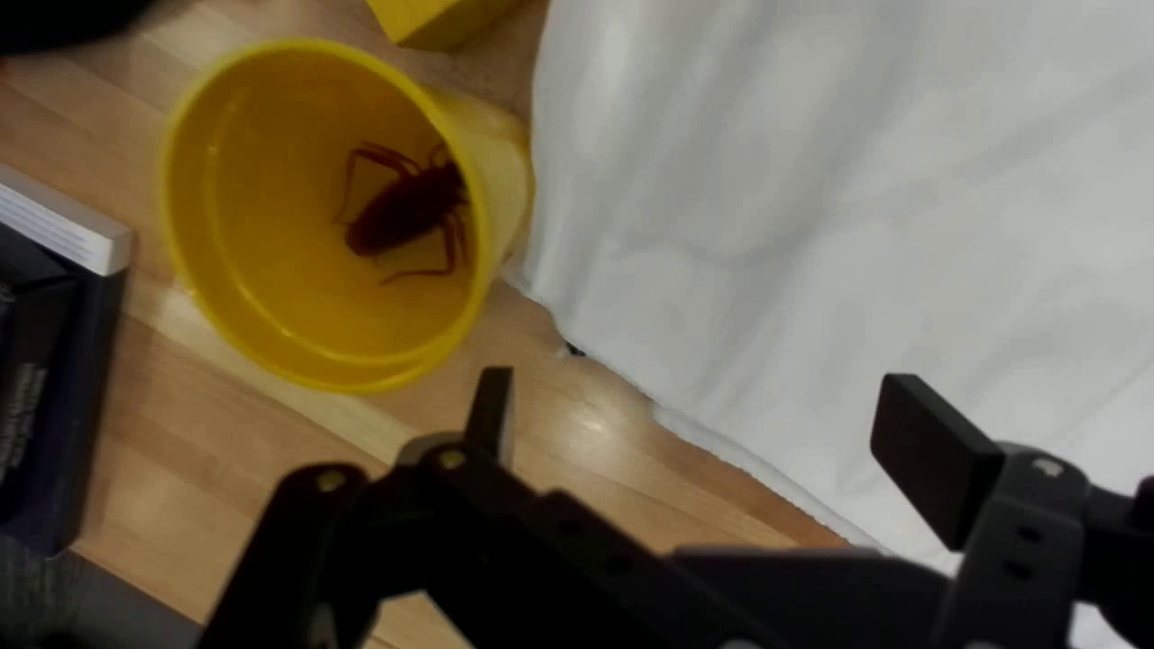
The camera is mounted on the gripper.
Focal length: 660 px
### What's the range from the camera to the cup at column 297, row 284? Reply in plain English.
The range from the camera to the cup at column 297, row 284 is 20.8 centimeters.

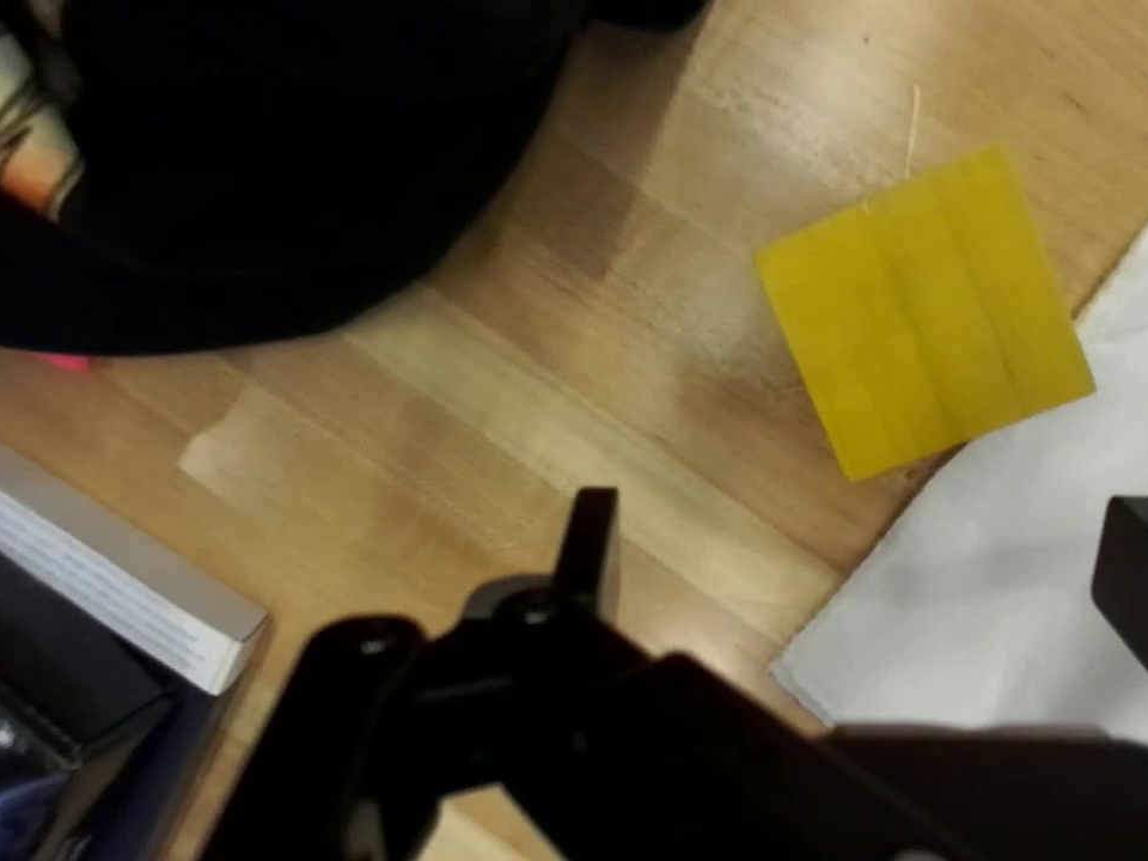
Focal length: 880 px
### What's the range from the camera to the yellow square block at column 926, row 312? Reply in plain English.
The range from the camera to the yellow square block at column 926, row 312 is 16.5 centimeters.

